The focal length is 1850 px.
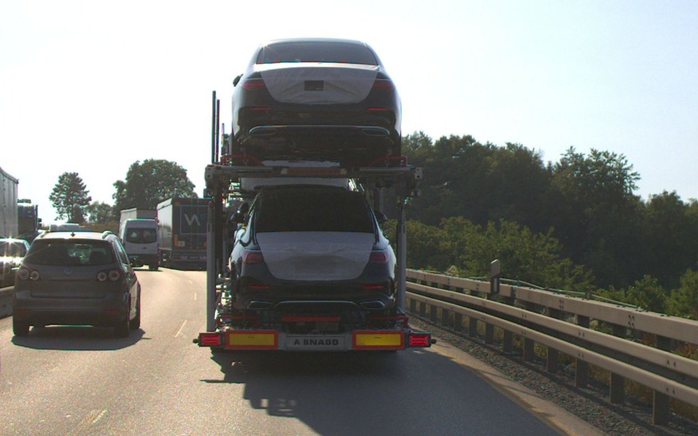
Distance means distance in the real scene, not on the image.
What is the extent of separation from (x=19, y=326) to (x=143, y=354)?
262 inches

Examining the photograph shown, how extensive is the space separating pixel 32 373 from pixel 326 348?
10.3 feet

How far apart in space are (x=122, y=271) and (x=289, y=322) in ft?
18.4

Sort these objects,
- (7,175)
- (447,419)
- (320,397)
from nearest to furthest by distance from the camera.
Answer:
(447,419) → (320,397) → (7,175)

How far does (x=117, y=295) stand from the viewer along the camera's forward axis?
26.7 metres

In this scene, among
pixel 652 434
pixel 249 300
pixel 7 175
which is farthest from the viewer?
pixel 7 175

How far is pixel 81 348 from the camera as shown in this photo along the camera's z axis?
2394 centimetres

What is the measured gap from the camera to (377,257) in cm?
1954

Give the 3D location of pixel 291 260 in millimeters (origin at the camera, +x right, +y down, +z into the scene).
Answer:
(-609, 441, 19469)

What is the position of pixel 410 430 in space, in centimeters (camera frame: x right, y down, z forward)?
(49, 166, 1447)

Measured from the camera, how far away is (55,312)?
26585 mm

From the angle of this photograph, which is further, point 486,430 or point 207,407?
point 207,407

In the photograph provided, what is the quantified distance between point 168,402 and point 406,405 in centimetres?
216

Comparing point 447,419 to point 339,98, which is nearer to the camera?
point 447,419

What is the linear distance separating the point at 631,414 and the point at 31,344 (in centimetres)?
1130

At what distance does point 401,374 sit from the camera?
20.3 m

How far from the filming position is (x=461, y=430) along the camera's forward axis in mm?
14383

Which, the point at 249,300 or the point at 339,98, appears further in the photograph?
the point at 249,300

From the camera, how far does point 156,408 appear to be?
16.1 metres

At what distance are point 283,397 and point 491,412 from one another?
2.37 meters

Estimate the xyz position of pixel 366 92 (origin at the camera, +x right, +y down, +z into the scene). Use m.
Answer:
(0.18, -1.31, 19.53)

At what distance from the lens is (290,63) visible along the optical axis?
19.6 m

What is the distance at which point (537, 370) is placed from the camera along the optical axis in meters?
21.1
